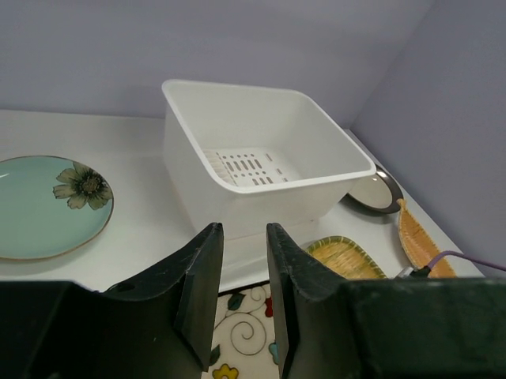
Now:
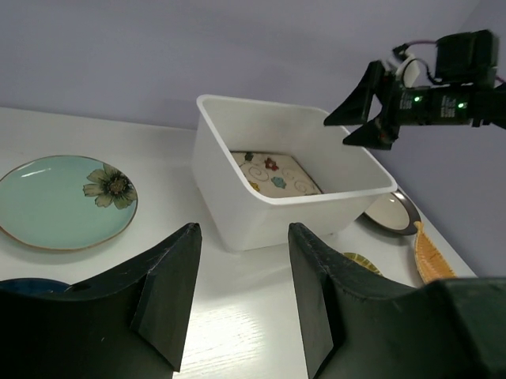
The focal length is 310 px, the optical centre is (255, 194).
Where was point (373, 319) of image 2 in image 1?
on the gripper
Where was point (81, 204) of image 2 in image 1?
[53, 208]
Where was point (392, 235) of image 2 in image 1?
[376, 214]
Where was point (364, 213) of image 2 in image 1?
[347, 194]
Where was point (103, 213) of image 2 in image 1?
[77, 215]
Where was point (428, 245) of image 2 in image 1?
[411, 222]
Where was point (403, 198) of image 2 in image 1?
[385, 176]
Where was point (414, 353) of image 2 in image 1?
on the gripper
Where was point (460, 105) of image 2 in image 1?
moved
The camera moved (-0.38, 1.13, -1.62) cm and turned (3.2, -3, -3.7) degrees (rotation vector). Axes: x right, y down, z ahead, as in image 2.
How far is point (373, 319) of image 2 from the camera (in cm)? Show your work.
In image 1: it moves with the camera, so can't triangulate
Depth by eye ≈ 4.8 cm
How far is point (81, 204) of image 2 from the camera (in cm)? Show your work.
In image 1: (53, 208)
Lens distortion: small
Without the rotation = (53, 208) rotated by (-3.2, 3, 3.7) degrees = (74, 212)
Parallax in y = 212 - 204 = 8 px, too small to triangulate
Depth by eye ≈ 49.0 cm
